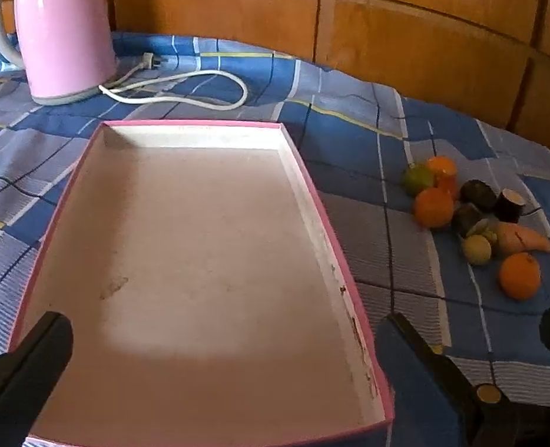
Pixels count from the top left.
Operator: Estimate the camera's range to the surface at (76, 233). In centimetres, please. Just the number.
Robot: 23.6
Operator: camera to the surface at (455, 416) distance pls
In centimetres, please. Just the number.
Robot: 6.4
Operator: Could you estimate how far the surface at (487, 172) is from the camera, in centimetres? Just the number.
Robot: 40.9
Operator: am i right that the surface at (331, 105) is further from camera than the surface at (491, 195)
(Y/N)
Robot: Y.
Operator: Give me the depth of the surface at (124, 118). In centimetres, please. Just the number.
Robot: 39.6
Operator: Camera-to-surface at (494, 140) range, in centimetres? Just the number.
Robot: 49.5
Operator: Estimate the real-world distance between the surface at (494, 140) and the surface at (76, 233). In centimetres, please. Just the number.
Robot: 58.2
